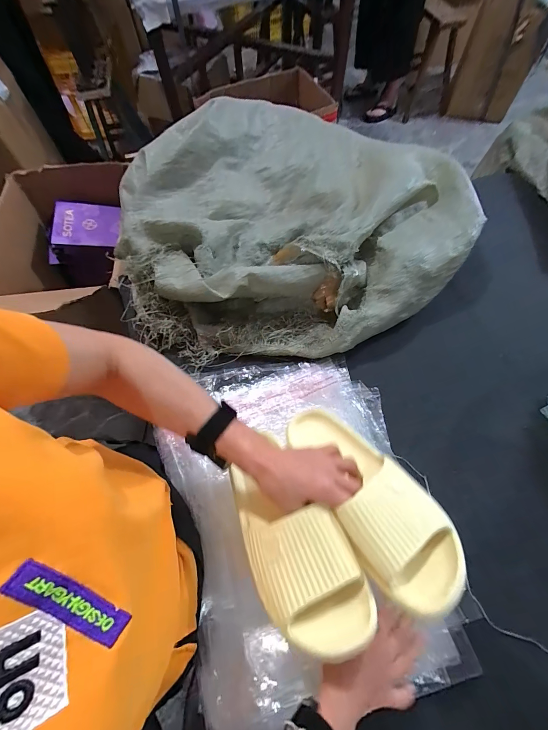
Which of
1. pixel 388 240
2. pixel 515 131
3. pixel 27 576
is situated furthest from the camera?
pixel 515 131

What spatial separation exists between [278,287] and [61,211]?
113.2cm

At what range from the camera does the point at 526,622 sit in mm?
439

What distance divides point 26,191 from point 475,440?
165.9 cm

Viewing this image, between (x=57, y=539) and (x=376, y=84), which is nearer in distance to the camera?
(x=57, y=539)

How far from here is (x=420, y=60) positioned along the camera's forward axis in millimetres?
1956

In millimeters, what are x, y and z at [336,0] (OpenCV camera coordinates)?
(299, -1743, 1517)

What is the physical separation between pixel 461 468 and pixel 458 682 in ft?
0.886

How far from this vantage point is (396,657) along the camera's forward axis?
0.365 metres

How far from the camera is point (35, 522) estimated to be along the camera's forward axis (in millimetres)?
153

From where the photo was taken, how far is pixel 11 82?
1.499m

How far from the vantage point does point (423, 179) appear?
0.645m

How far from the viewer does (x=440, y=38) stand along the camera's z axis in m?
1.842

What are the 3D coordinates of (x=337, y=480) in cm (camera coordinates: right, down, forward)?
(6.8, 12.4, 34.1)

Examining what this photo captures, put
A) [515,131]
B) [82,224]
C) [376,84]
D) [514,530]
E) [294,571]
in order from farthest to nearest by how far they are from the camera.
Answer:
[376,84] → [82,224] → [515,131] → [514,530] → [294,571]

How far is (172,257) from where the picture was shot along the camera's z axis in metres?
0.591

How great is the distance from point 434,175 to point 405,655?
813 millimetres

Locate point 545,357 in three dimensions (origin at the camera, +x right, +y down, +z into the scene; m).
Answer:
(0.494, -0.014, 0.577)

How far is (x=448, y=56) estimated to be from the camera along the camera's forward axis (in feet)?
6.224

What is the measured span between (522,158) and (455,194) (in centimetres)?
35.7

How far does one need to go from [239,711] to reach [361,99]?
9.171 feet

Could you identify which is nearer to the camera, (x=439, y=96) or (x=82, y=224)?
(x=82, y=224)

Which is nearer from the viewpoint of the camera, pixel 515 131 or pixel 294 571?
pixel 294 571
